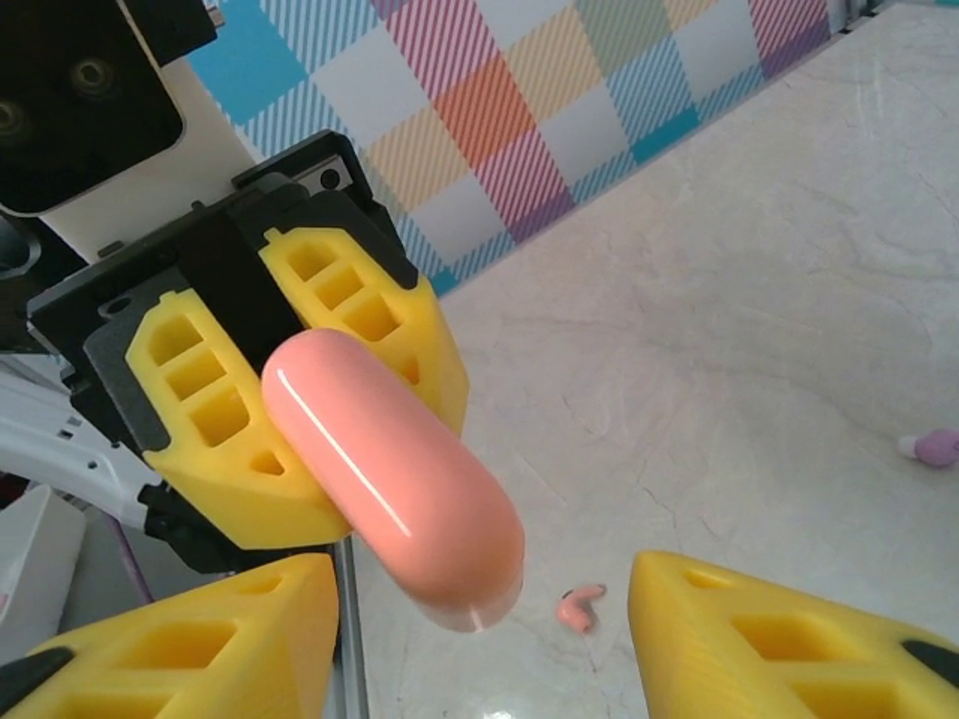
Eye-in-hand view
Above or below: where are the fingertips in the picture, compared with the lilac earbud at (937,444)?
The fingertips appear below the lilac earbud at (937,444) in the picture.
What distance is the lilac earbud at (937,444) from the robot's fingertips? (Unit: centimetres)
Estimated at 31.5 cm.
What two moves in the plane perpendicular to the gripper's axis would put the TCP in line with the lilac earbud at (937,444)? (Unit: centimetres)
You'd move 23.6 cm right and 9.8 cm down.
